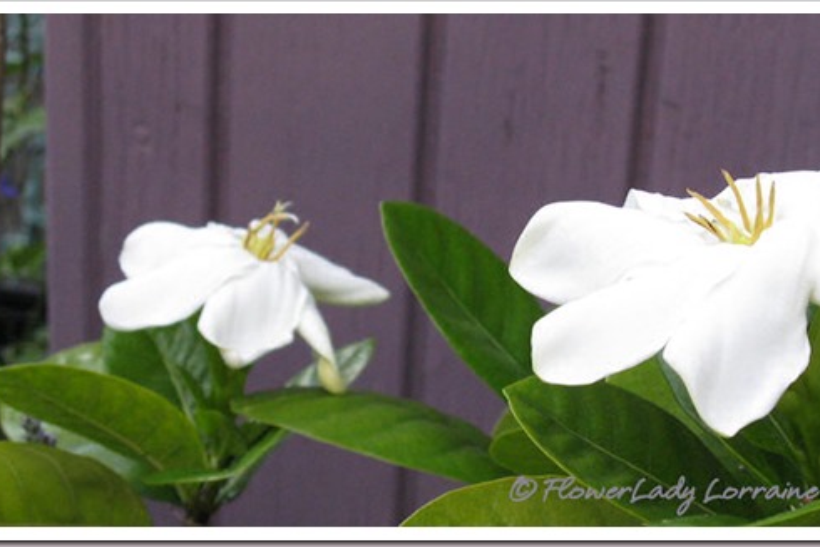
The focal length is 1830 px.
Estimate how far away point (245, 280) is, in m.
0.451
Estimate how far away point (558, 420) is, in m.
0.392
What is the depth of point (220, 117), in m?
0.657
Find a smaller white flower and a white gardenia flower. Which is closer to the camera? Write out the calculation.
Smaller white flower: pixel (236, 286), depth: about 45.1 cm
White gardenia flower: pixel (722, 280), depth: about 36.6 cm
Comparison: 36.6 < 45.1
Closer to the camera: white gardenia flower
